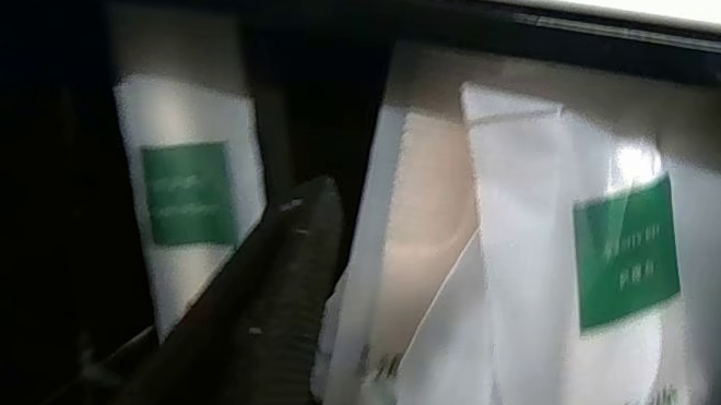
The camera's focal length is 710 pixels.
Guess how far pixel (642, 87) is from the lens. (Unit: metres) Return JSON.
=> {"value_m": 0.134}
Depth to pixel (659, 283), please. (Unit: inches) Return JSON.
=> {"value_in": 5.7}
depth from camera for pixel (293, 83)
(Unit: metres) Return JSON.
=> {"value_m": 0.190}
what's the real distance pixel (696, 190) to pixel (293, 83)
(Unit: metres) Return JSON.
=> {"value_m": 0.103}
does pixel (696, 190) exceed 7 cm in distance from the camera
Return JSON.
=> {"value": true}
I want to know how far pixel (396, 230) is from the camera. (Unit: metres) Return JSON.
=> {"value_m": 0.170}
